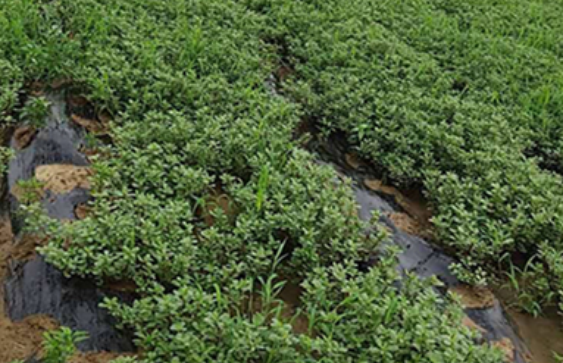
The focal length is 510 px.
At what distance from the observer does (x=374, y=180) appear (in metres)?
5.85

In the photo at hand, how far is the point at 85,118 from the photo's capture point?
5.63 m

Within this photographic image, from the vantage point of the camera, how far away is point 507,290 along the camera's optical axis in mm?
4691

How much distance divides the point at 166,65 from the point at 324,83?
7.08 ft

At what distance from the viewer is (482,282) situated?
4.52 metres

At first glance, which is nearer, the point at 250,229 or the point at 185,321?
the point at 185,321

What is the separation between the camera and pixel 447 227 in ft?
16.0

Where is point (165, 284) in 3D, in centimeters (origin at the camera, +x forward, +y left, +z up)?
(376, 88, -77)

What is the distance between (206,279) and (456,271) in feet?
7.24

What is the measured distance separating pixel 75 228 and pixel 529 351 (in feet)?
11.9

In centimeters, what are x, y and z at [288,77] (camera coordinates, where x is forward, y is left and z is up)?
(720, -8, 147)

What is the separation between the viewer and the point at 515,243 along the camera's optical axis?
5.01 m

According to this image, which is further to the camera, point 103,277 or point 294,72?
point 294,72

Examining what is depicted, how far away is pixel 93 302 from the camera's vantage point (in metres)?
3.58

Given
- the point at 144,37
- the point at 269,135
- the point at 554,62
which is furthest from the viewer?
the point at 554,62

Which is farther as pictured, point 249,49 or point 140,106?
point 249,49

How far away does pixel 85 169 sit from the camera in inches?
193

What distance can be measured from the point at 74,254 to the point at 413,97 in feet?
15.6

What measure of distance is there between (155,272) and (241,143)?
6.04ft

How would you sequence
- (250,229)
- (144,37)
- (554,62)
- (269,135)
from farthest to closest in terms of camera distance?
(554,62), (144,37), (269,135), (250,229)

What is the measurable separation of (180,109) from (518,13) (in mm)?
7773

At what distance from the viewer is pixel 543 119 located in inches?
274

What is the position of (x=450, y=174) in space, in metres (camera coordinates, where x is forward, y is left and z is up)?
(5.40, -1.67, 0.08)
